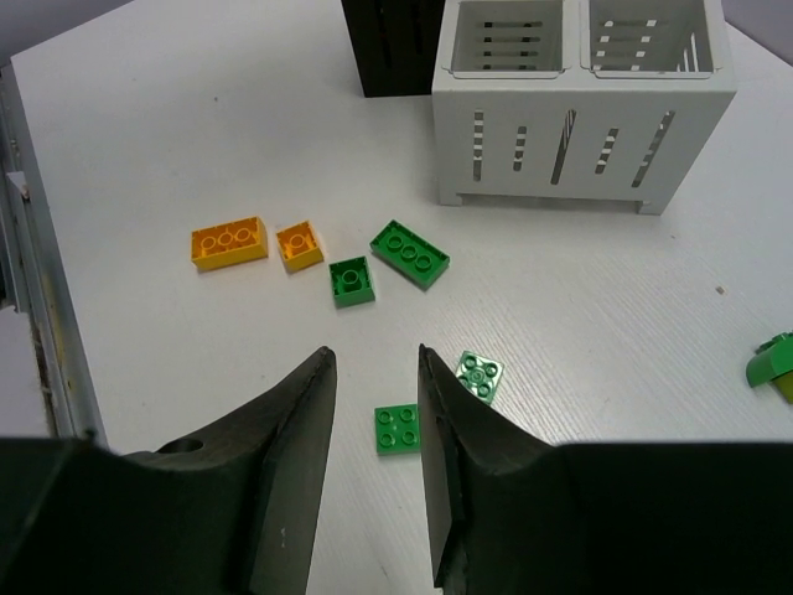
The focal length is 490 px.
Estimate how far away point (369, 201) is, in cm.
45.3
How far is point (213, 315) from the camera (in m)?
0.425
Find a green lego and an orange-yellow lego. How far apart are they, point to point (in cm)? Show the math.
Green lego: at (414, 257), depth ~ 41.0 cm
Orange-yellow lego: at (236, 242), depth ~ 43.6 cm
Gap in the image plane ~ 16.0 cm
Depth gap = 43.6 - 41.0 = 2.6 cm
Total distance = sqrt(gap in the image plane**2 + depth gap**2) = sqrt(16.0**2 + 2.6**2) = 16.2 cm
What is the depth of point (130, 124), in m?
0.543
